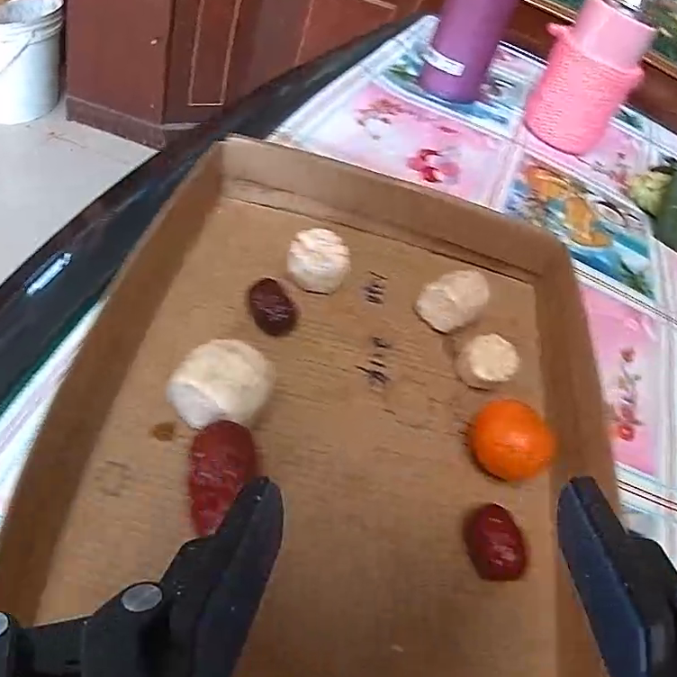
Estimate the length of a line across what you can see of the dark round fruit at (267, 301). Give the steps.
Actual size ≈ 2.7 cm
Opposite edges: (254, 282), (287, 332)
Apparent size = √((287 - 254)² + (332 - 282)²) = 60 px
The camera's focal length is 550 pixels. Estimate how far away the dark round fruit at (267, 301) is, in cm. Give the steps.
Depth = focal length · actual size / apparent size = 550 · 2.7 / 60 = 24.8 cm
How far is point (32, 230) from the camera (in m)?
1.135
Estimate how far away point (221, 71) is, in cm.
137.6
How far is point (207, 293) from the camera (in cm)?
25.0
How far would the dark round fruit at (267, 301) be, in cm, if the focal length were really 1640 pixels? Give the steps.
Depth = focal length · actual size / apparent size = 1640 · 2.7 / 60 = 73.8 cm
